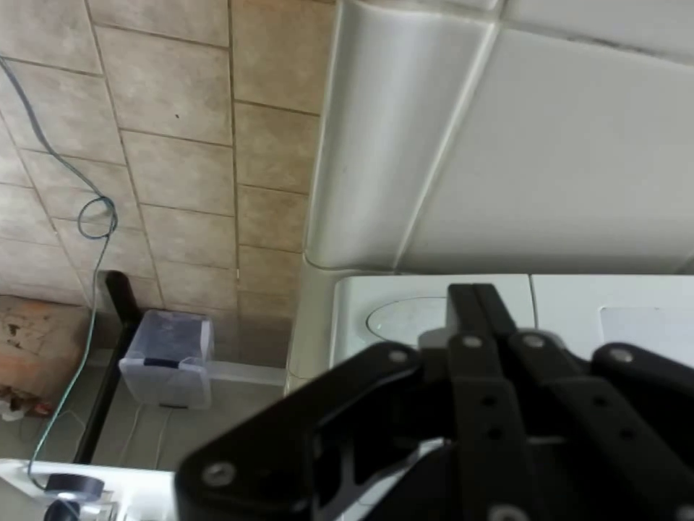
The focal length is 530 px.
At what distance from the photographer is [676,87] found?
195 millimetres

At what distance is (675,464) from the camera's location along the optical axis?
2.97 inches

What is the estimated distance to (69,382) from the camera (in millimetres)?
2225

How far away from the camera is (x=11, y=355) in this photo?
2.092m

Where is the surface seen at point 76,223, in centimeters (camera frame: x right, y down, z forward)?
(-91.4, -12.4, 184.8)

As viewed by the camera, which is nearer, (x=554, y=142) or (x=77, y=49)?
(x=554, y=142)

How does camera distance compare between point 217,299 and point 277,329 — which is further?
point 277,329

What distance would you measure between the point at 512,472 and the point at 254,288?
81.67 inches

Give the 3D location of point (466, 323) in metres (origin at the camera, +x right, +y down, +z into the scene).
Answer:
(0.032, 0.017, 0.138)

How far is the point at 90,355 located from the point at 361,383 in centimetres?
263.3

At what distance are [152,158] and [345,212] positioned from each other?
145.4cm

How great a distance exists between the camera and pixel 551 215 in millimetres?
257

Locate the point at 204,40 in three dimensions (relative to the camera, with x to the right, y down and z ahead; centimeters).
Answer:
(-32.8, -50.7, 124.6)

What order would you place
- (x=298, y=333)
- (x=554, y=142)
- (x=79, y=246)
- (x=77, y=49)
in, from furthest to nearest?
(x=79, y=246) > (x=77, y=49) > (x=298, y=333) > (x=554, y=142)

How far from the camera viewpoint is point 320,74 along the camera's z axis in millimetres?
1294

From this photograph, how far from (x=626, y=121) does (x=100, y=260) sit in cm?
207.5

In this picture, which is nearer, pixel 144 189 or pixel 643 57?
pixel 643 57

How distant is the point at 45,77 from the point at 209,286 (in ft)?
3.156

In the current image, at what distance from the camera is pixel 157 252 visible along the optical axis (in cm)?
196.0

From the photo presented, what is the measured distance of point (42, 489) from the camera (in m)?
1.694

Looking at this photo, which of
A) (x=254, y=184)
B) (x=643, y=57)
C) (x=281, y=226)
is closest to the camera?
(x=643, y=57)

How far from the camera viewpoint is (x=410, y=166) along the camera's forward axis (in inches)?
9.22

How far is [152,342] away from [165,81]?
120.1 centimetres
